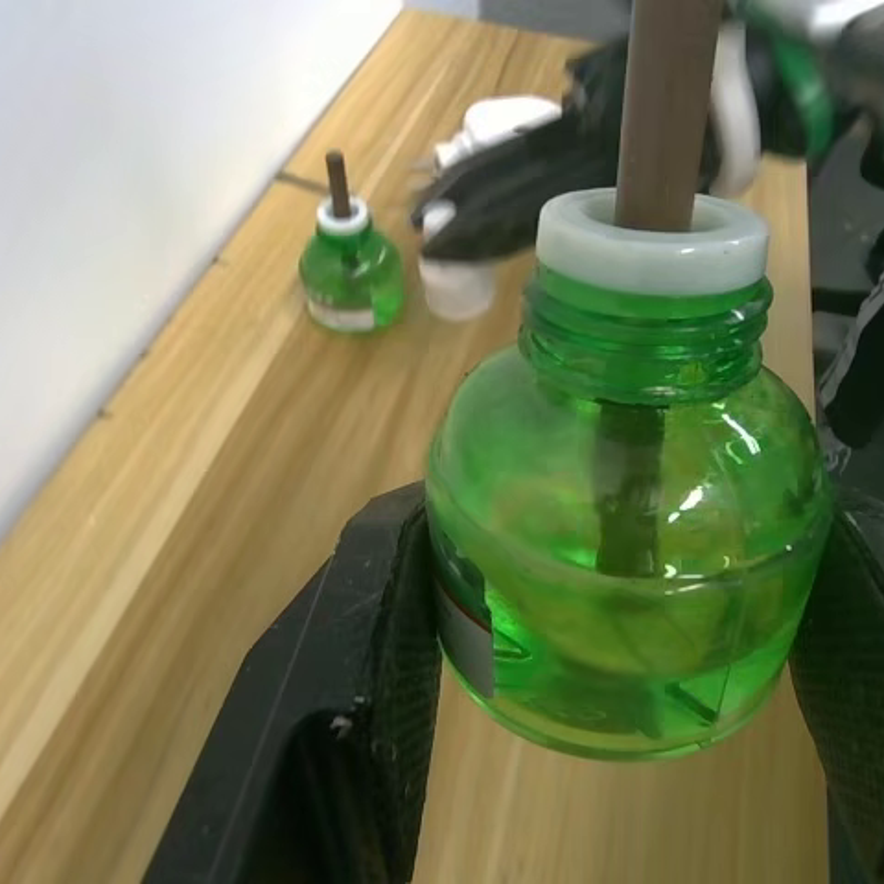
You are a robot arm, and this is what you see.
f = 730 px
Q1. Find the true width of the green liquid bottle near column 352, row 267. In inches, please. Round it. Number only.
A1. 2

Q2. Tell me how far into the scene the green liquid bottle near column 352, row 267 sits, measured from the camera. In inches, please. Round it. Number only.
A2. 13

